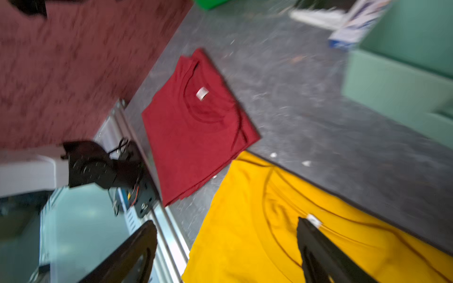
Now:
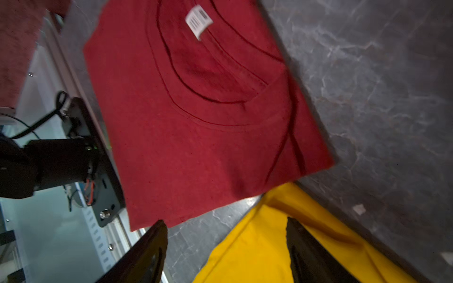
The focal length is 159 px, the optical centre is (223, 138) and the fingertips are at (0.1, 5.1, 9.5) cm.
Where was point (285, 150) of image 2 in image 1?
[238, 136]
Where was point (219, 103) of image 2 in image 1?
[211, 123]
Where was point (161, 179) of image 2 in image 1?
[183, 167]
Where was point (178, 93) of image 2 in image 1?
[193, 123]
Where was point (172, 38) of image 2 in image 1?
[190, 101]
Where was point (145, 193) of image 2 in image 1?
[173, 179]
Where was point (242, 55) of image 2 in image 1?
[220, 103]
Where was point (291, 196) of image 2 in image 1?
[245, 156]
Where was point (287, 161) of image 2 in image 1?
[240, 140]
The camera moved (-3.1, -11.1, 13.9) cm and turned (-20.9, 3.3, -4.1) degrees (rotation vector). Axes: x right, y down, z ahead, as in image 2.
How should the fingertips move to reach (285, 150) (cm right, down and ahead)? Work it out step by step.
Match in image 1: (238, 136)
Lens distortion: small
Corrected for the turn = (238, 136) rotated by (20.9, -3.3, 4.1) degrees = (232, 76)
Parallax in y = 76 − 150 = -74 px
Pixels from centre = 76 − 138 = -62 px
Depth = (focal length × move down − pixels from centre × move ahead) / parallax = (159 × (-11.1) − (-62) × 13.9) / (-74) = (-1764.9 − (-861.8)) / (-74) = -903.1 / (-74) = 12.2 cm
Right of the camera = (x − centre x) × depth / focal length = (285 − 223) × 12.2 / 159 = 4.8 cm
Down from the camera = (y − centre y) × depth / focal length = (150 − 138) × 12.2 / 159 = 0.9 cm
From the fingertips = (right, down, depth) − fingertips = (4.8, 0.9, 12.2) − (0.1, 5.1, 9.5) = (4.7, -4.2, 2.7) cm
Is that point where the fingertips would close? no
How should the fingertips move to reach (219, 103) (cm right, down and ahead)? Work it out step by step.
Match in image 1: (211, 123)
Lens distortion: small
Corrected for the turn = (211, 123) rotated by (20.9, -3.3, 4.1) degrees = (203, 58)
Parallax in y = 58 − 103 = -45 px
Pixels from centre = 58 − 138 = -80 px
Depth = (focal length × move down − pixels from centre × move ahead) / parallax = (159 × (-11.1) − (-80) × 13.9) / (-45) = (-1764.9 − (-1112)) / (-45) = -652.9 / (-45) = 14.5 cm
Right of the camera ≈ -0.4 cm
Down from the camera ≈ -3.0 cm
From the fingertips = (right, down, depth) − fingertips = (-0.4, -3.0, 14.5) − (0.1, 5.1, 9.5) = (-0.5, -8.1, 5.0) cm
Is that point where the fingertips would close? no
